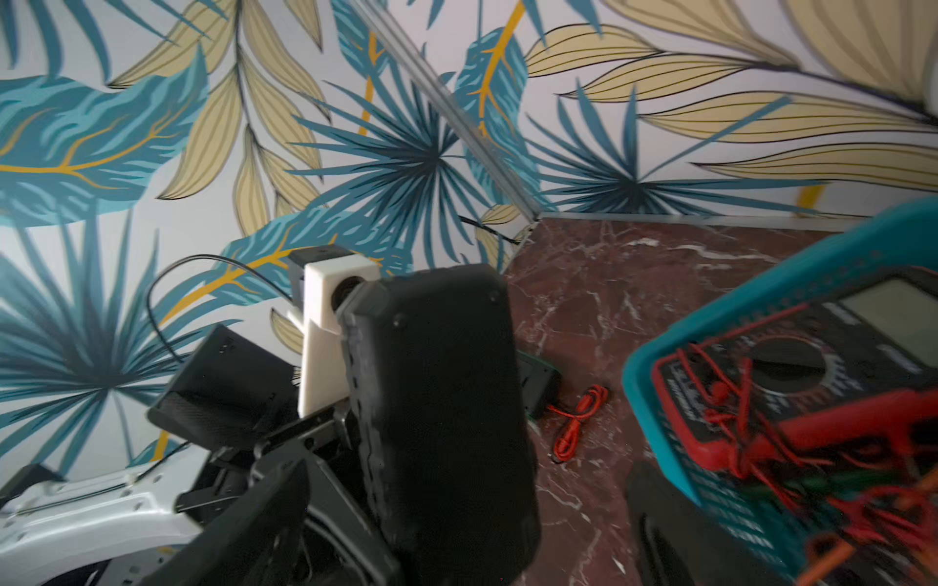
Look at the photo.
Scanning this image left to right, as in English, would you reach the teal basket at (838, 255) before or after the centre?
After
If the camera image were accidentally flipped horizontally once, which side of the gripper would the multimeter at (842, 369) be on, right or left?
Left
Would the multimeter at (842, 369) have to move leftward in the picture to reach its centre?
Yes
